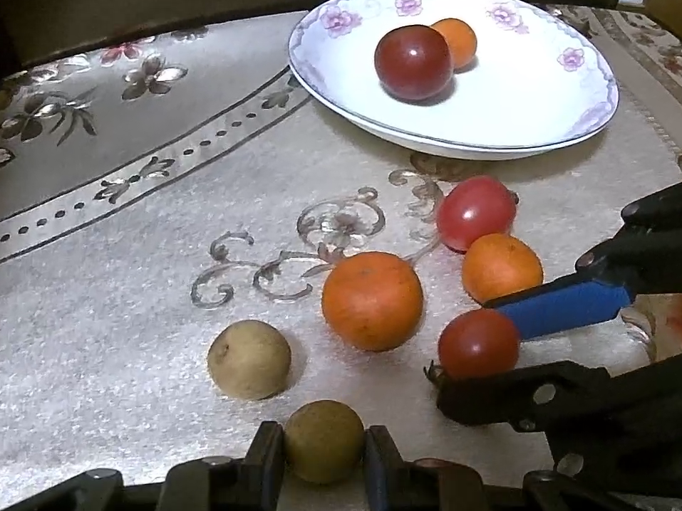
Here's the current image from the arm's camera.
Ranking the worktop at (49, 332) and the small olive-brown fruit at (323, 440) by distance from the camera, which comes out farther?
worktop
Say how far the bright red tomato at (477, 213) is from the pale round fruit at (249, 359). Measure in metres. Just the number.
0.104
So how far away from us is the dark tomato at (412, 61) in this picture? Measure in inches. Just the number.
9.4
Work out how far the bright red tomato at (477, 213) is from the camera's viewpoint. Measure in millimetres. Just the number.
197
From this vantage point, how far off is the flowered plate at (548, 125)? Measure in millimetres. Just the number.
251
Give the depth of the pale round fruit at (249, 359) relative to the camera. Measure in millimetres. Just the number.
162
